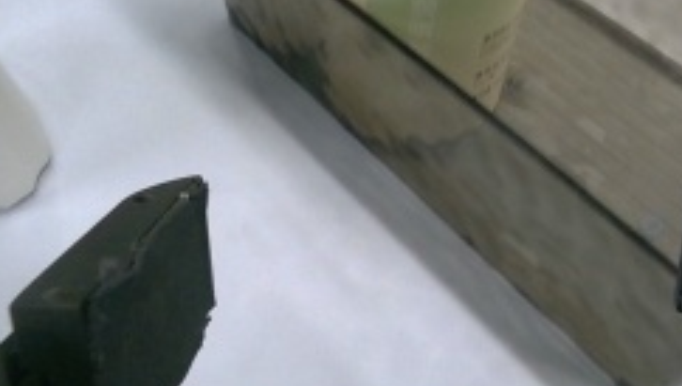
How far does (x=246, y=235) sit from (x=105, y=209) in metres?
0.059

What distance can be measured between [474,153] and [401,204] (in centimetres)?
6.2

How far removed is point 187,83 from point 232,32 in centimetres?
3.7

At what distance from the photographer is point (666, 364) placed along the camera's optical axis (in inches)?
6.88

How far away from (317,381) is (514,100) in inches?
5.98

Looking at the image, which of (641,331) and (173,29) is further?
(173,29)

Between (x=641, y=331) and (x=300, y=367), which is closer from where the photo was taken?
(x=641, y=331)

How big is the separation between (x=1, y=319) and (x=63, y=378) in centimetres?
19.4

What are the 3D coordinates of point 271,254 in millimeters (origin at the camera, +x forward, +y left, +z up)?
(241, 26, -24)

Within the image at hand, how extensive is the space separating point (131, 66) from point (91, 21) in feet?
0.131

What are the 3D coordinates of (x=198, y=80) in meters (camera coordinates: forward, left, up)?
(0.290, 0.065, 0.053)

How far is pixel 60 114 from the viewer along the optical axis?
283 mm

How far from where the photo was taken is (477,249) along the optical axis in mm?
232

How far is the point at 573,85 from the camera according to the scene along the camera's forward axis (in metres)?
0.279

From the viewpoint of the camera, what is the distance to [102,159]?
0.268 m

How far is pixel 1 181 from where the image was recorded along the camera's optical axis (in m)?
0.244

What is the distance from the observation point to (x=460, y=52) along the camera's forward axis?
0.209 meters

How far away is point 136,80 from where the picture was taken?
0.957 feet

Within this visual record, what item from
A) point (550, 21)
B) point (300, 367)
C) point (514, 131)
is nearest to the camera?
point (514, 131)

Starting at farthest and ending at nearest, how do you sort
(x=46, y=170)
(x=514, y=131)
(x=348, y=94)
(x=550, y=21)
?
(x=550, y=21), (x=46, y=170), (x=348, y=94), (x=514, y=131)

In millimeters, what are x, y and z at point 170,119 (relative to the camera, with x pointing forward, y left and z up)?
(279, 75, 33)

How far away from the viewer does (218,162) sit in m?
0.265

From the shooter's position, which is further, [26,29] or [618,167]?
[26,29]
